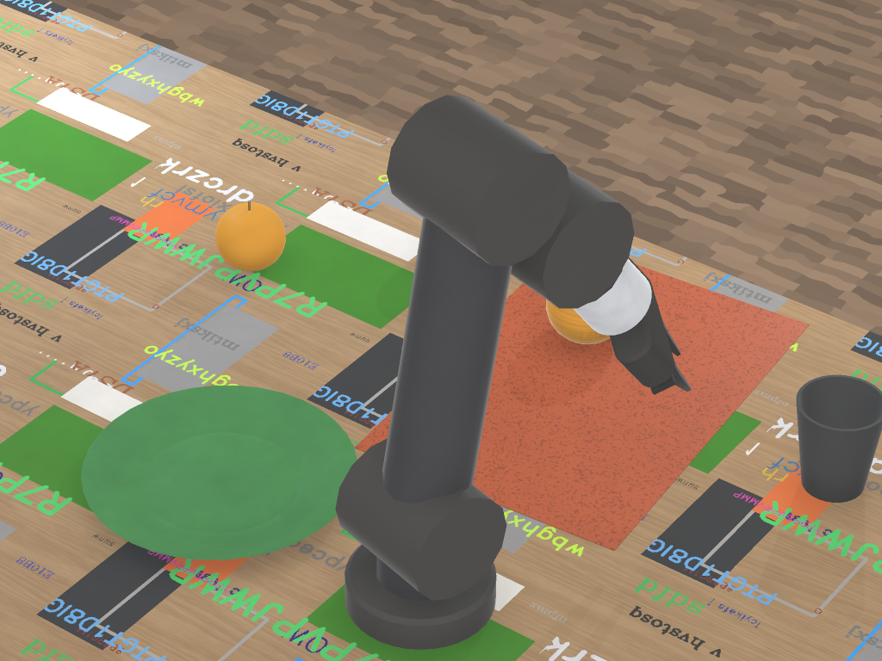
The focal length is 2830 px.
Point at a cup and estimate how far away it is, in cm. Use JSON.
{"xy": [837, 435], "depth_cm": 250.3}
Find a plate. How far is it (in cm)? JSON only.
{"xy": [217, 472], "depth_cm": 258.5}
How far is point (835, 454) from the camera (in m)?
2.520
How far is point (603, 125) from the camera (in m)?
4.348
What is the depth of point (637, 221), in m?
4.137
